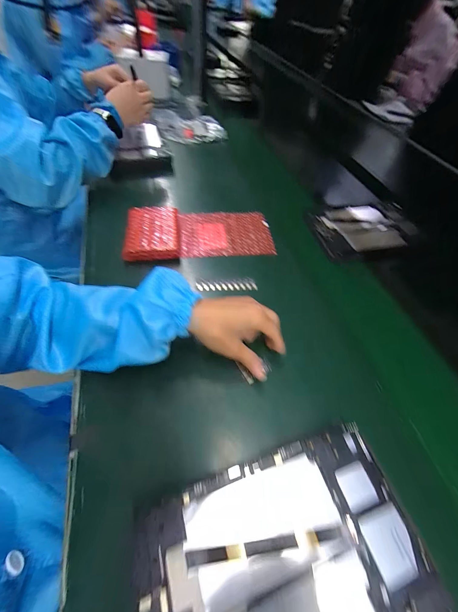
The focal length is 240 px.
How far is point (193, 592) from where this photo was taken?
196 mm

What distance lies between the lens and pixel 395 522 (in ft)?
0.748

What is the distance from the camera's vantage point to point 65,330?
28.1 cm

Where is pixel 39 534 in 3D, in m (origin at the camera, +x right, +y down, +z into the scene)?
(-0.201, 0.242, 0.255)

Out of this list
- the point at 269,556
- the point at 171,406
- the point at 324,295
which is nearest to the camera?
the point at 269,556

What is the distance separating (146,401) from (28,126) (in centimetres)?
52.3

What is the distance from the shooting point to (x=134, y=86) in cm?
52.1

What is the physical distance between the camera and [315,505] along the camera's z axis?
0.233 metres

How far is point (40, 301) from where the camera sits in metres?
0.274

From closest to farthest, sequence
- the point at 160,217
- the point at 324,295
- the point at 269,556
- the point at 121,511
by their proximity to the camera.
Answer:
1. the point at 269,556
2. the point at 121,511
3. the point at 324,295
4. the point at 160,217

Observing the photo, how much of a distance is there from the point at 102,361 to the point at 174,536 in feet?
0.615

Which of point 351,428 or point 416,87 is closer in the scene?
point 351,428

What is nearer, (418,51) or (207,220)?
(207,220)

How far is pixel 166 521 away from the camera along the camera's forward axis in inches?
8.54

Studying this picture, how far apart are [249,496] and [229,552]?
0.043 metres

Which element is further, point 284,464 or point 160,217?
point 160,217

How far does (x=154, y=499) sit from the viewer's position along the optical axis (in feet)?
0.746

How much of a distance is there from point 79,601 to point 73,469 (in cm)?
10.1

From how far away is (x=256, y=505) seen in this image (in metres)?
0.231

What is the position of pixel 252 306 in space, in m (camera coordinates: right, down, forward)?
(0.027, 0.001, 0.276)

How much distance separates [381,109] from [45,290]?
1.466 metres

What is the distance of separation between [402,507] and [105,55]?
1.675 metres

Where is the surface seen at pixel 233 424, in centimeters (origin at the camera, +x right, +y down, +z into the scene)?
(0.5, 15.0, 30.7)
